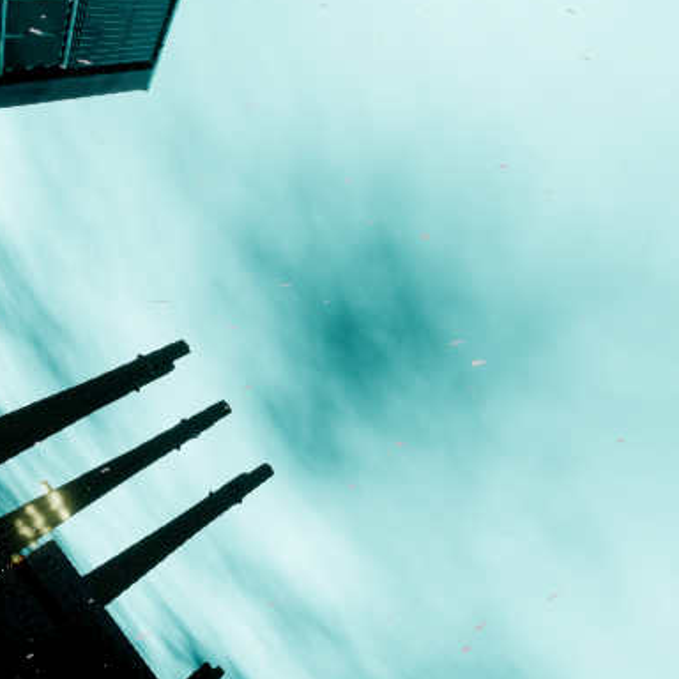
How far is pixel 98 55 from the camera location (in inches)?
684

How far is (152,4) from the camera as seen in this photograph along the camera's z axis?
54.5 feet

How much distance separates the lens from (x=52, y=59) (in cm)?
1685

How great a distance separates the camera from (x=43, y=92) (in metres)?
17.3

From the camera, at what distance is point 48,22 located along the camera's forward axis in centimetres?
1568

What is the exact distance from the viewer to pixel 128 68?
18.2 m

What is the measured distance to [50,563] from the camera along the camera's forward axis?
170 ft

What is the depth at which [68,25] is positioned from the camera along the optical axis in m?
16.0

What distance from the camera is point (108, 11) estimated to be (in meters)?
16.1
